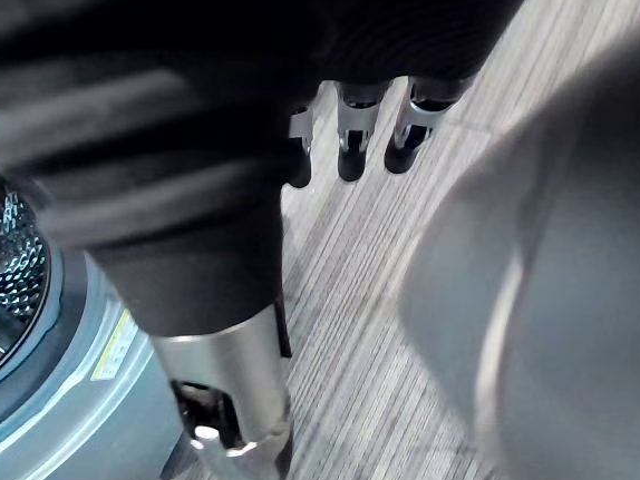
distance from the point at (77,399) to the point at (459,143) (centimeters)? 62.5 centimeters
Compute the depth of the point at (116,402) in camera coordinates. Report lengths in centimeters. 34.8 centimeters
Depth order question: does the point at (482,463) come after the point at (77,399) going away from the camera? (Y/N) Y
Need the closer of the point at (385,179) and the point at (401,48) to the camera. the point at (401,48)
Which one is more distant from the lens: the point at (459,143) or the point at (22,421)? the point at (459,143)
